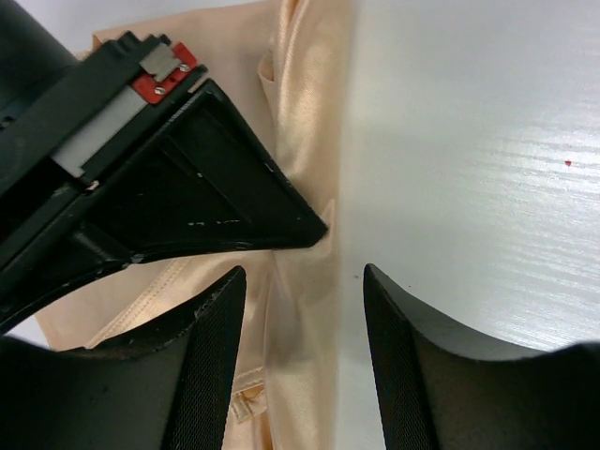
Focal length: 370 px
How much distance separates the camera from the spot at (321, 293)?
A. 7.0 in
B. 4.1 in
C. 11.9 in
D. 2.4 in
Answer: A.
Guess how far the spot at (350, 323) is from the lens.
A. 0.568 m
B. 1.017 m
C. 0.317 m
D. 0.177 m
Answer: D.
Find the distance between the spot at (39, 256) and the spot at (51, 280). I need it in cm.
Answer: 1.1 cm
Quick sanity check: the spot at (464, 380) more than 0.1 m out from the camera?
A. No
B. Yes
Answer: A.
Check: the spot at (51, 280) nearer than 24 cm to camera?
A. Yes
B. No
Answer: A.
